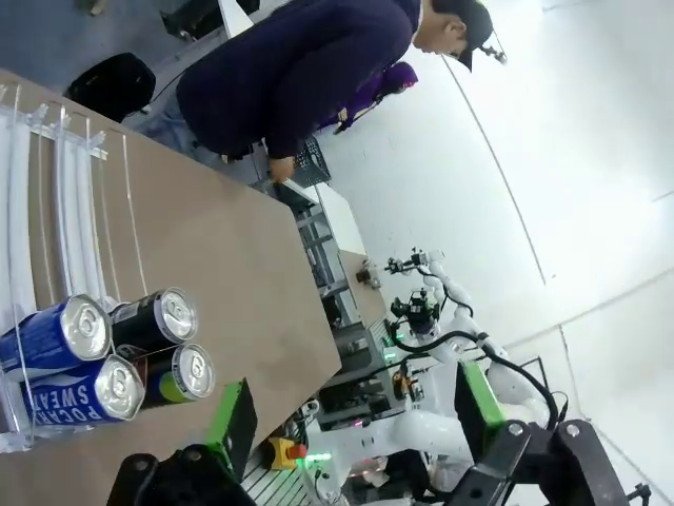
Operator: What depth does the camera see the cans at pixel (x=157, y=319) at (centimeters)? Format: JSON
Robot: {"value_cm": 32.7}
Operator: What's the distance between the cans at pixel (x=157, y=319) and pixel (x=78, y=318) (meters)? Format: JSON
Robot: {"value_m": 0.097}
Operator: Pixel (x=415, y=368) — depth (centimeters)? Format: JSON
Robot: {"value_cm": 314.0}
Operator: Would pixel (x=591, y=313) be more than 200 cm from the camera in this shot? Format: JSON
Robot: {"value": true}
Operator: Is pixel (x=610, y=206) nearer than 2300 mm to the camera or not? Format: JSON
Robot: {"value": false}
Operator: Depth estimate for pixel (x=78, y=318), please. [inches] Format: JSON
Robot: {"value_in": 9.2}
